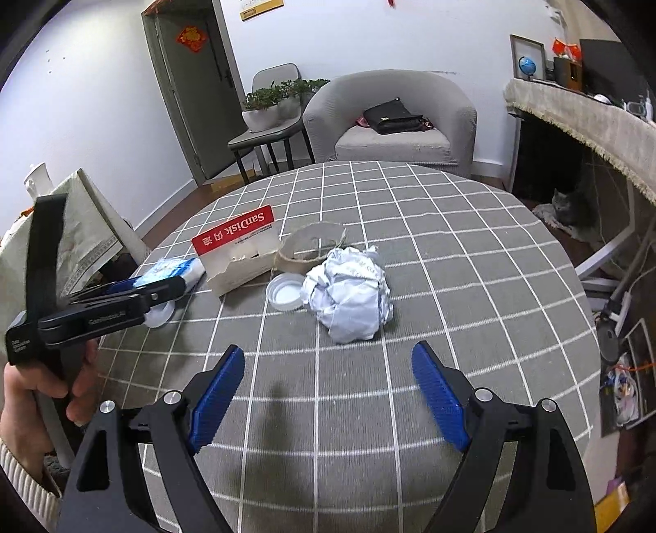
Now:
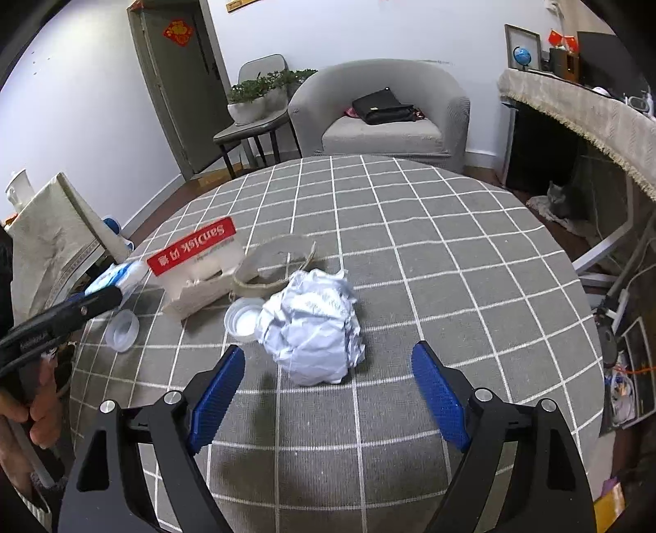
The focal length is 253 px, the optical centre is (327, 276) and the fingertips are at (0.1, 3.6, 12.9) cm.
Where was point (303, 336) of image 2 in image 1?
[344, 293]
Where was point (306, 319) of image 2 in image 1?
[347, 281]
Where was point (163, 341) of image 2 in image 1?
[201, 315]
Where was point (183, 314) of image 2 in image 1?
[223, 289]
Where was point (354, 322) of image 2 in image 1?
[385, 285]
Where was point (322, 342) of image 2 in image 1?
[360, 299]
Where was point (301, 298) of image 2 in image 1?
[341, 266]
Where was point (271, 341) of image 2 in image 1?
[317, 300]
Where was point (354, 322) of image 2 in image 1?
[384, 285]
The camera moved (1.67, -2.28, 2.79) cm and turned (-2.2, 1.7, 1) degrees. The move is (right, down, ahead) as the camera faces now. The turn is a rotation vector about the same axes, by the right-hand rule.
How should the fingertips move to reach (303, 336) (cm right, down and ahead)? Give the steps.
Same point in image 1: (344, 293)
Lens distortion: small
With the camera's turn undone = (344, 293) rotated by (2.2, -1.7, -1) degrees = (337, 283)
Shift in y = 283 − 336 = -53 px
Pixels from centre = 283 − 276 = 7 px
Depth = (focal length × move down − pixels from centre × move ahead) ÷ shift = (253 × (-2.28) − 7 × 2.79) ÷ (-53) = (-576.84 − 19.53) ÷ (-53) = -596.37 ÷ (-53) = 11.3 cm
Right of the camera = (x − centre x) × depth ÷ focal length = (303 − 327) × 11.3 ÷ 253 = -1.1 cm
Down from the camera = (y − centre y) × depth ÷ focal length = (336 − 276) × 11.3 ÷ 253 = 2.7 cm
From the fingertips = (right, down, depth) − fingertips = (-1.1, 2.7, 11.3) − (0.1, 3.6, 12.9) = (-1.2, -0.9, -1.6) cm
Would closing now pinch that exact spot? maybe
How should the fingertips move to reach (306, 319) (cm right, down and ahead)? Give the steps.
Same point in image 1: (347, 281)
Lens distortion: small
With the camera's turn undone = (347, 281) rotated by (2.2, -1.7, -1) degrees = (339, 271)
Shift in y = 271 − 319 = -48 px
Pixels from centre = 271 − 276 = -5 px
Depth = (focal length × move down − pixels from centre × move ahead) ÷ shift = (253 × (-2.28) − (-5) × 2.79) ÷ (-48) = (-576.84 − (-13.95)) ÷ (-48) = -562.89 ÷ (-48) = 11.7 cm
Right of the camera = (x − centre x) × depth ÷ focal length = (306 − 327) × 11.7 ÷ 253 = -1.0 cm
Down from the camera = (y − centre y) × depth ÷ focal length = (319 − 276) × 11.7 ÷ 253 = 2.0 cm
From the fingertips = (right, down, depth) − fingertips = (-1.0, 2.0, 11.7) − (0.1, 3.6, 12.9) = (-1.1, -1.6, -1.2) cm
Would closing now pinch that exact spot? no
